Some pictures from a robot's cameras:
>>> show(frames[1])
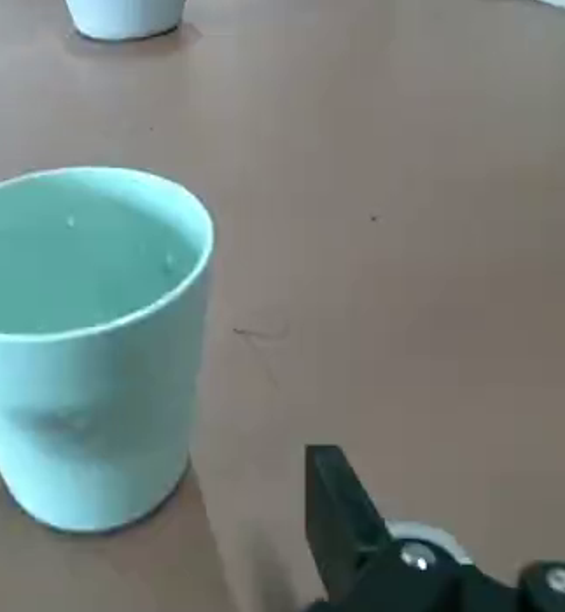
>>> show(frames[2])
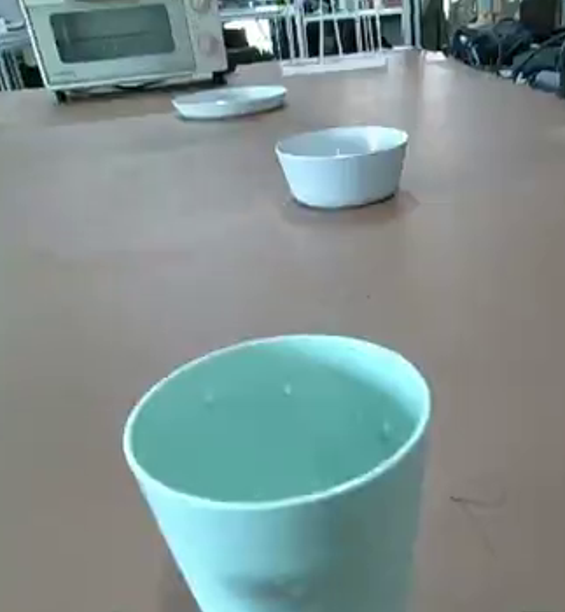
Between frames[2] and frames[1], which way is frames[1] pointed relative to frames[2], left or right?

Right

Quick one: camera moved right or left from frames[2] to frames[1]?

Right

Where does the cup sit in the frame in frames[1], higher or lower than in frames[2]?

Higher

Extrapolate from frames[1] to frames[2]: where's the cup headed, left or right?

Right

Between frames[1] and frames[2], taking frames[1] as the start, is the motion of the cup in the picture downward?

Yes

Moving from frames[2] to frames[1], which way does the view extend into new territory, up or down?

Down

